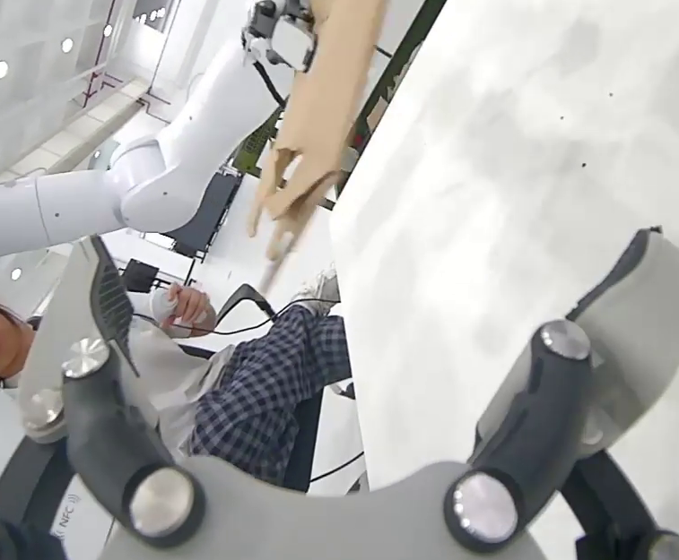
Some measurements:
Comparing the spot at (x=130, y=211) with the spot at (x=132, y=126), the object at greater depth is the spot at (x=132, y=126).
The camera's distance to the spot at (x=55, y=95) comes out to 525.1 centimetres.
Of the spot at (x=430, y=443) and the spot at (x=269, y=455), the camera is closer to the spot at (x=430, y=443).
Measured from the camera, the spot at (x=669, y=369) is 7.3 centimetres away.
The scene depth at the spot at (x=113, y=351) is 8.5 centimetres.
